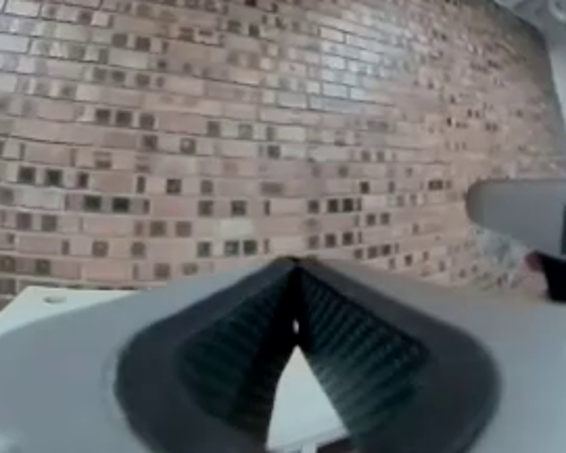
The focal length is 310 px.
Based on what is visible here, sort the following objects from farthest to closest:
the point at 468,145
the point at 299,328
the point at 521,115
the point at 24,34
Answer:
the point at 521,115
the point at 468,145
the point at 24,34
the point at 299,328

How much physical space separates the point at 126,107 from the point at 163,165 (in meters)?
0.19

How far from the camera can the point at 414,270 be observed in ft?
4.03

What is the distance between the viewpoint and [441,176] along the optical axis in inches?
50.05

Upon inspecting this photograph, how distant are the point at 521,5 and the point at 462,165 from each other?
5.387ft

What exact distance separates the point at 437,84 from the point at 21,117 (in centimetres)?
157.0

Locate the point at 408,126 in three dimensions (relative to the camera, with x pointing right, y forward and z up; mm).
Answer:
(511, 1169, 376)

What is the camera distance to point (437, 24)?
123.2 cm

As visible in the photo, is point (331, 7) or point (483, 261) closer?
point (331, 7)

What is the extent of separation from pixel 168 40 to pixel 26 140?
1.583 ft

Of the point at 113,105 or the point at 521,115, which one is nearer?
the point at 113,105

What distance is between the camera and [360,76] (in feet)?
3.44

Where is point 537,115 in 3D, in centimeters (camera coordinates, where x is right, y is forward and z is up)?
(177.1, 172.8, 60.7)

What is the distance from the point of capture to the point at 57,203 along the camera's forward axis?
0.71 metres

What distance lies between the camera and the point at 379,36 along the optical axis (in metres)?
1.07

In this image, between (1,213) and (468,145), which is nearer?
(1,213)

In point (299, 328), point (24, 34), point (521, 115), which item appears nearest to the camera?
point (299, 328)

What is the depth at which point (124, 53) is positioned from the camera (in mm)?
712

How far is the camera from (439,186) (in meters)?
1.27

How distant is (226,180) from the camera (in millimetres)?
889

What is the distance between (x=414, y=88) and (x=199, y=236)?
1.03 m

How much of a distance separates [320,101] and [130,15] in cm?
67.3

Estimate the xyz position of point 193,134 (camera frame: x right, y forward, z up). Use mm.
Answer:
(-253, 830, 245)
